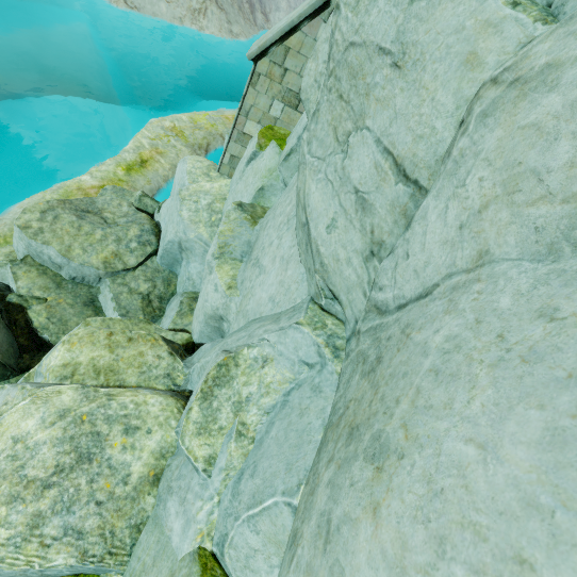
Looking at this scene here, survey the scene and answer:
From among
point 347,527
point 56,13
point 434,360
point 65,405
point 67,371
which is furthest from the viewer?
point 56,13

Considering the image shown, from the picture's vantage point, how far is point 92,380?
4612mm

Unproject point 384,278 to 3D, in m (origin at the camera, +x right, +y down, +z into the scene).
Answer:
(0.56, -0.06, 2.03)

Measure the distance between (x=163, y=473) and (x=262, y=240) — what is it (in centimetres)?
340

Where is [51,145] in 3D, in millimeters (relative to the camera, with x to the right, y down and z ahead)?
(-11879, -7186, 16087)

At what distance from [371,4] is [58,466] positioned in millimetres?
4668

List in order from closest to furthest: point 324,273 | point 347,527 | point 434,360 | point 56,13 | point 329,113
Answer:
point 347,527, point 434,360, point 329,113, point 324,273, point 56,13

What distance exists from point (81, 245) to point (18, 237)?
1.45m

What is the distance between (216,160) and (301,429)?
67.0ft

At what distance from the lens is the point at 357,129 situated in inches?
101

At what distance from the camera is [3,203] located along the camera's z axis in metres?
13.4

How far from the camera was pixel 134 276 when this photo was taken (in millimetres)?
8704

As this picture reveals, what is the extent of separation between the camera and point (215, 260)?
6077 mm

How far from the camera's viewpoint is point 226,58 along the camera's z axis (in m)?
28.9

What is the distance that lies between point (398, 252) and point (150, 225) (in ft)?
28.9

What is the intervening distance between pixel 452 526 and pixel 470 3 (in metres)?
2.24

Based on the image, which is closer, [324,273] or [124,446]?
[324,273]

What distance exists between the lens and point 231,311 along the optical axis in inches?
222

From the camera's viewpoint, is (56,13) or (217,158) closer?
(217,158)

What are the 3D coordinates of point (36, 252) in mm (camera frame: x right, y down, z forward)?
(-6205, -886, 7985)

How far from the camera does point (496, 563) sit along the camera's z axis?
0.71 m

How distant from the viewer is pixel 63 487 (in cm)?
324

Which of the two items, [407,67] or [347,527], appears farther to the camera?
[407,67]
